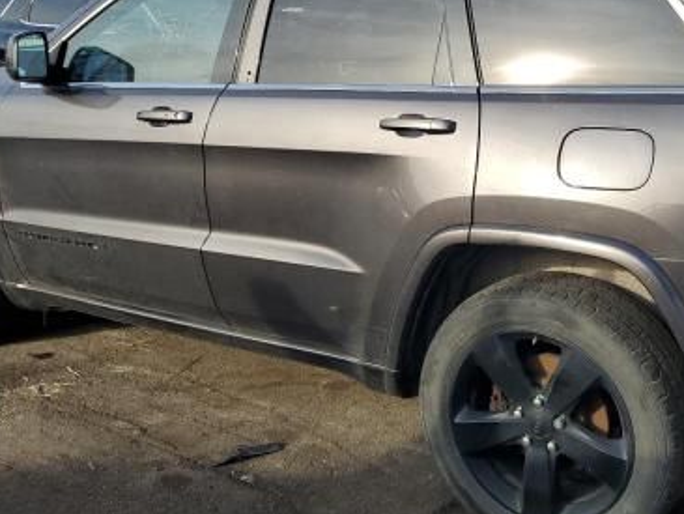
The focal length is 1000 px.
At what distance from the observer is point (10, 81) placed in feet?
14.1

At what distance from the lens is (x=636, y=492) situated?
2.78 meters

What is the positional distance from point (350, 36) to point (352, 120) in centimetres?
35

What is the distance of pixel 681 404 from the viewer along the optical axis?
269cm

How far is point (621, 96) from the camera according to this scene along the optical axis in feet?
8.84

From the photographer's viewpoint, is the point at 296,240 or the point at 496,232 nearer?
the point at 496,232

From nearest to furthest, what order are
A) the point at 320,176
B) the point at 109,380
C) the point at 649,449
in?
1. the point at 649,449
2. the point at 320,176
3. the point at 109,380

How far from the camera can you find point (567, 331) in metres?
2.77

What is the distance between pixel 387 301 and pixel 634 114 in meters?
0.99

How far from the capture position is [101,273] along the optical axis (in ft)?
13.2

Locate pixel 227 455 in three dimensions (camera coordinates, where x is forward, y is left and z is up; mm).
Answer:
(3691, 407, -707)

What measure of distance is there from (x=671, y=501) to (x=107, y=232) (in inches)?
89.7

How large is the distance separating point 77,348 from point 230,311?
4.69 feet

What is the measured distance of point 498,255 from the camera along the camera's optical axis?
304 cm

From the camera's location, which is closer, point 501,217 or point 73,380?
point 501,217

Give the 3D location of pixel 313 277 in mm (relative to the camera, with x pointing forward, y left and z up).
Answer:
(3353, 94, -67)

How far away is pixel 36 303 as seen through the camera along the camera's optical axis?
4.41 metres

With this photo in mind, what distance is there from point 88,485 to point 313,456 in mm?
760

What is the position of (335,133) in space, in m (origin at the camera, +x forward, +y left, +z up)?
(3.17, 0.02, 0.39)

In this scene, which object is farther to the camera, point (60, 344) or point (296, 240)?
point (60, 344)

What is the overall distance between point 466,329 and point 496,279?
24 cm

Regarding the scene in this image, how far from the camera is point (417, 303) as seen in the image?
3133mm

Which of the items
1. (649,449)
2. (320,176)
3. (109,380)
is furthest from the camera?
(109,380)
